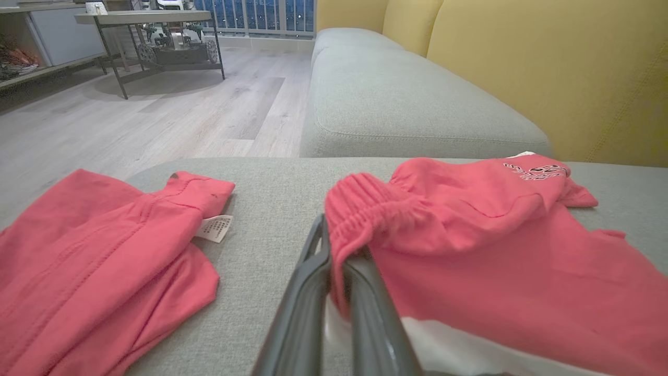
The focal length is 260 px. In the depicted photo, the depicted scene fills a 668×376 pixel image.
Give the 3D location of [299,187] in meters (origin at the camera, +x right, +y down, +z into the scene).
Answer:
(-0.039, -0.013, 0.280)

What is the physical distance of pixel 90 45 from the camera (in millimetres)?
1798

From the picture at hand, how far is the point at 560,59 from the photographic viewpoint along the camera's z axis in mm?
577

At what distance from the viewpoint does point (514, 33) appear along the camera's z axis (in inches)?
28.68

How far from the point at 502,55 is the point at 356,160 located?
766mm

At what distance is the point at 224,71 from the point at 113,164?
5.115ft

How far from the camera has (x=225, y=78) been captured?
2028mm

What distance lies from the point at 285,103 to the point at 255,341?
64.66 inches

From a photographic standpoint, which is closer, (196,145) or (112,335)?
(112,335)

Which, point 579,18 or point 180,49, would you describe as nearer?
point 579,18

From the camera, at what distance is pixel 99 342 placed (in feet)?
0.405

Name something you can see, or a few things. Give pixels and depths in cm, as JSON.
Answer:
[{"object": "yellow backrest", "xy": [547, 67], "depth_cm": 61.2}, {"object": "metal-legged table", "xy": [156, 18], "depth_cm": 142.2}]

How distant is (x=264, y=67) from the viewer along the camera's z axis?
241.7cm

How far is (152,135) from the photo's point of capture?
3.844 feet

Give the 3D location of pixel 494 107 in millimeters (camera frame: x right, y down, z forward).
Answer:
(387, -221, 607)

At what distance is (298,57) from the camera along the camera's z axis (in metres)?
2.909

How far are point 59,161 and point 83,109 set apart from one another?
67.6cm

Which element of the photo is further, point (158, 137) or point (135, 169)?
point (158, 137)
